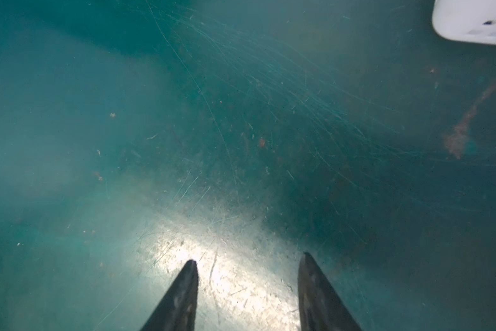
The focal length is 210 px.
### Where is the white perforated plastic basket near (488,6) left-right relative to the gripper fingers, and how far? (in mm) Return JSON. Use signs: + is right.
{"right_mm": 145}

### How far away along the pointing direction is the white perforated plastic basket from the gripper fingertips? (in mm) Return JSON.
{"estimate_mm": 79}

### The white perforated plastic basket relative to the end effector axis, up/down, as seen from the wrist camera? (in mm) Return JSON. Count up as positive.
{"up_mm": 101}

